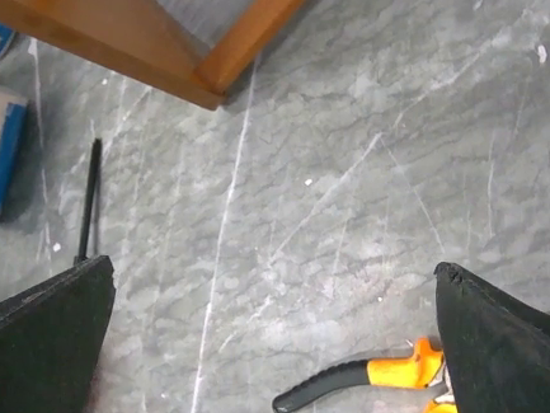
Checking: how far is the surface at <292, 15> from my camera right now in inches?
12.5 inches

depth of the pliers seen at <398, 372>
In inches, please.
9.9 inches

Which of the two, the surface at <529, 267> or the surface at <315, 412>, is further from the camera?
the surface at <315, 412>

